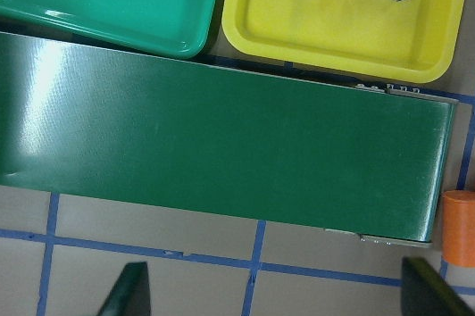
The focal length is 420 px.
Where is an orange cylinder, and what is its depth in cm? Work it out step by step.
Position in the image: (463, 206)
Edge pixels: (463, 191), (463, 266)
Size in the image = 266 - 191 = 75 px
Real size ≈ 8.6 cm
Depth = focal length × real size / size in the image = 420 × 8.6 / 75 = 48.2 cm
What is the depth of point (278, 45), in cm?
46.0
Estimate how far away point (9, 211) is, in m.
0.484
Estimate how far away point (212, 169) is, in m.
0.423
